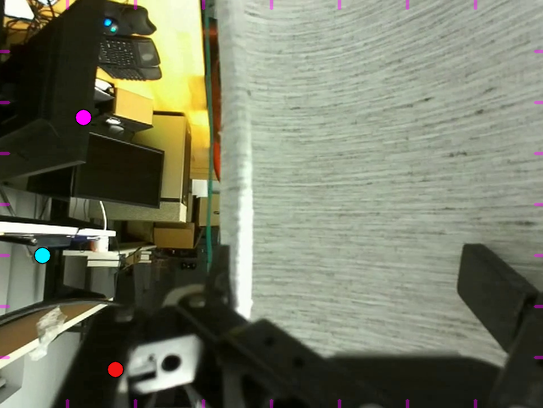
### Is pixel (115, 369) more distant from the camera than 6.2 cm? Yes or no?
Yes.

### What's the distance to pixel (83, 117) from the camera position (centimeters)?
83.2 cm.

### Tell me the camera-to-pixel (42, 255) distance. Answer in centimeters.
247.4 cm.

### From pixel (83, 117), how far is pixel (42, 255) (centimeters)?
197.7 cm.

